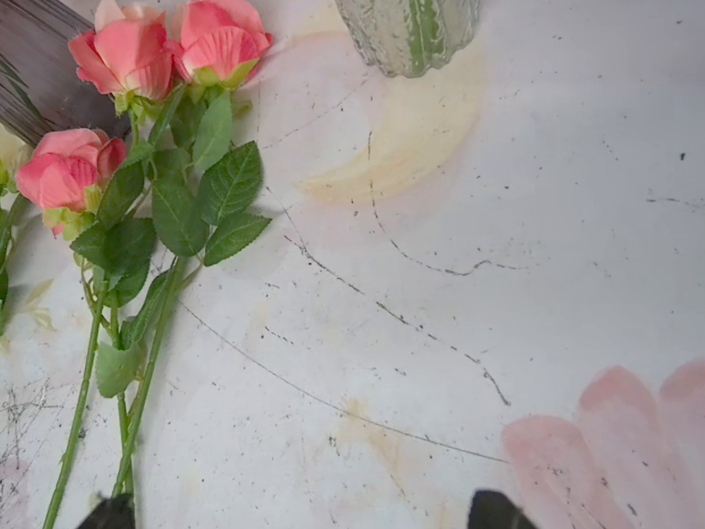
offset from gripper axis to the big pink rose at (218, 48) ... Left: 5.5 cm, then up: 5.1 cm
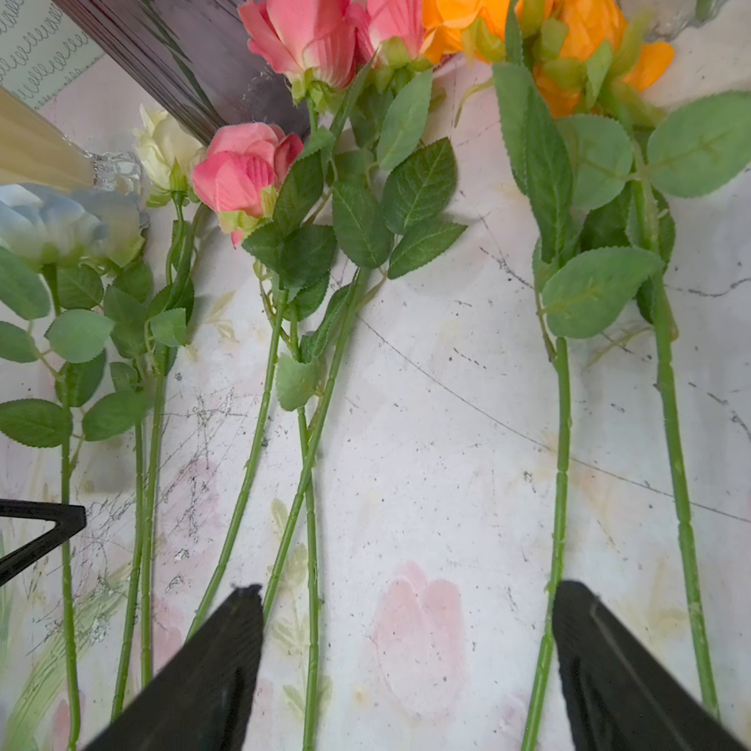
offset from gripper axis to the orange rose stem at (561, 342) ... Right: 7.0 cm, then up: 1.2 cm
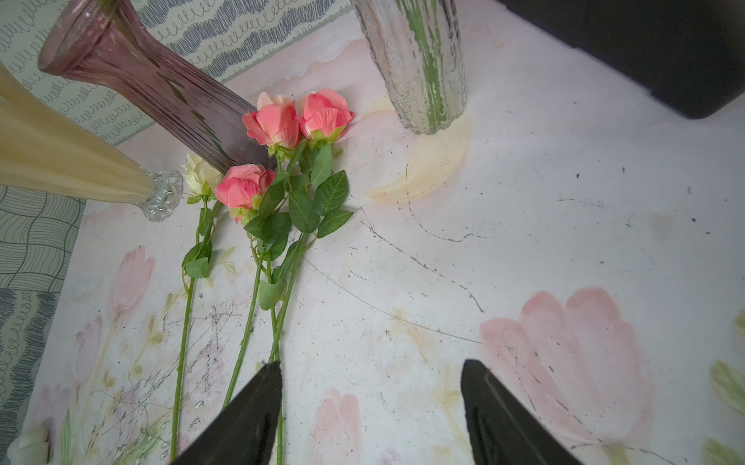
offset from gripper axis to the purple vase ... Left: 22.0 cm, then up: 11.4 cm
